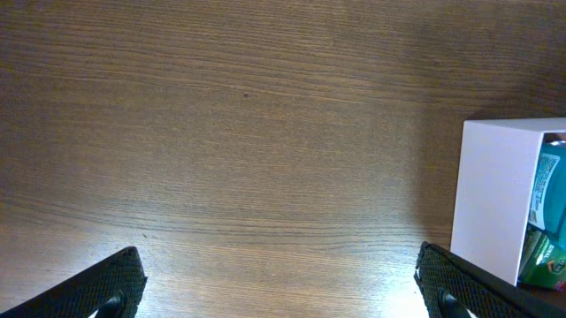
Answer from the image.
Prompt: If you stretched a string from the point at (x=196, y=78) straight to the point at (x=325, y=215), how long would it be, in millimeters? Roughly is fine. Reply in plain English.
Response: Between the point at (x=196, y=78) and the point at (x=325, y=215), the distance is 201 millimeters.

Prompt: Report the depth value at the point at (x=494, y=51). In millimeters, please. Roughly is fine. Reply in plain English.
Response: Along the camera's viewing axis, the point at (x=494, y=51) is 281 millimeters out.

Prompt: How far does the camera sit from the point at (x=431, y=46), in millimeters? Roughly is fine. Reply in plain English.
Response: Measured from the camera, the point at (x=431, y=46) is 281 millimeters away.

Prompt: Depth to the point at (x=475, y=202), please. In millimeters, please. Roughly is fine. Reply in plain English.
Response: The point at (x=475, y=202) sits 277 millimeters from the camera.

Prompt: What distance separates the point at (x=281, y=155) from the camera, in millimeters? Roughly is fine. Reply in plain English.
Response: The point at (x=281, y=155) lies at roughly 308 millimeters from the camera.

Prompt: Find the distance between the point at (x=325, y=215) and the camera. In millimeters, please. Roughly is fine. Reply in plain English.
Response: The distance between the lens and the point at (x=325, y=215) is 321 millimeters.

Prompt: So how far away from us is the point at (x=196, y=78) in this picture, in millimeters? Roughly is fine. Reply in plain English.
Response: From the viewpoint of this photo, the point at (x=196, y=78) is 293 millimeters away.

